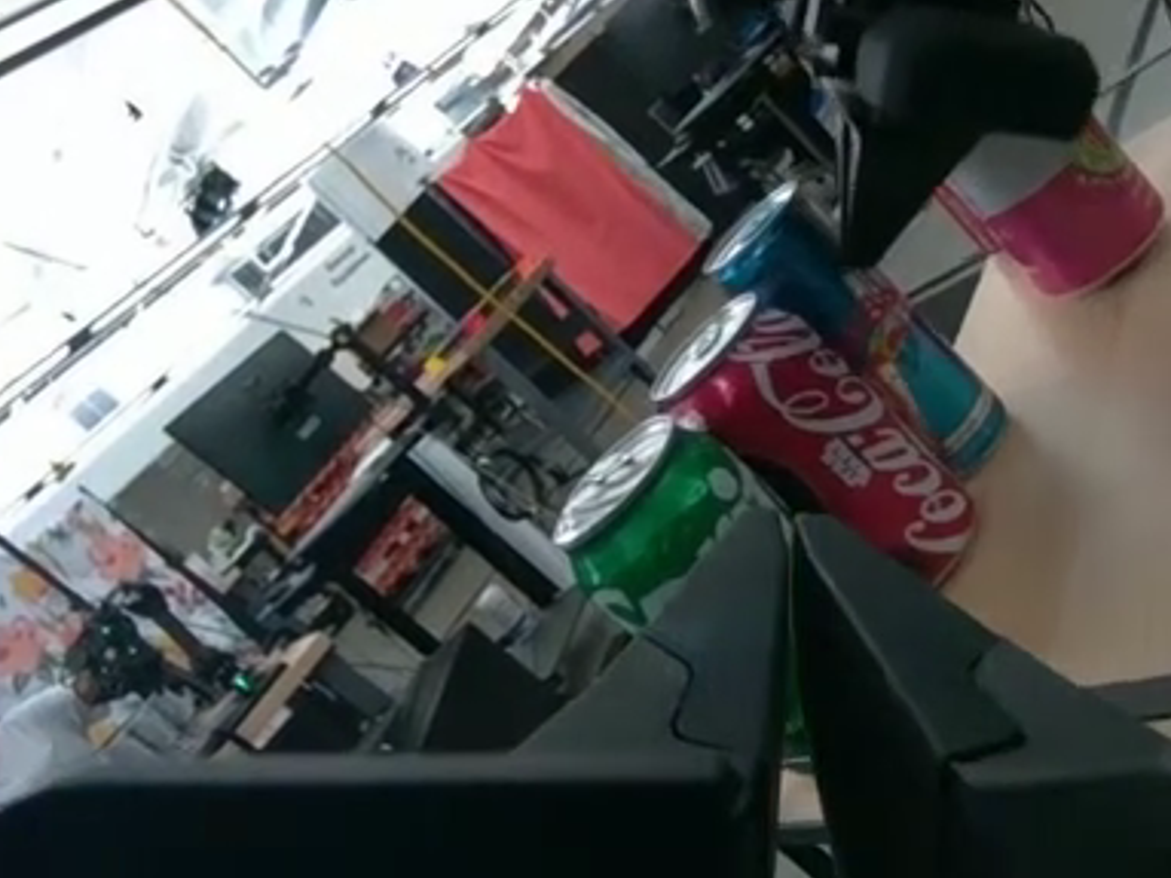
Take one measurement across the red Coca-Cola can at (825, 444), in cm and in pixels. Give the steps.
Physical span ≈ 4.4 cm
Edges: (802, 481), (866, 381)
Span in the image = √((866 − 802)² + (481 − 381)²) = 119 px
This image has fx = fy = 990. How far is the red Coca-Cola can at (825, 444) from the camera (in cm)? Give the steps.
Distance from the camera = focal length × physical span / span in the image = 990 × 4.4 / 119 = 36.6 cm
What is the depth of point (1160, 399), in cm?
35.2
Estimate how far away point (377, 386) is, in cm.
354.5
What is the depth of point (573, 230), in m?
5.360
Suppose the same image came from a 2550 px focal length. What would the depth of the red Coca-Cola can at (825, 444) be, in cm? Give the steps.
Distance from the camera = focal length × physical span / span in the image = 2550 × 4.4 / 119 = 94.3 cm
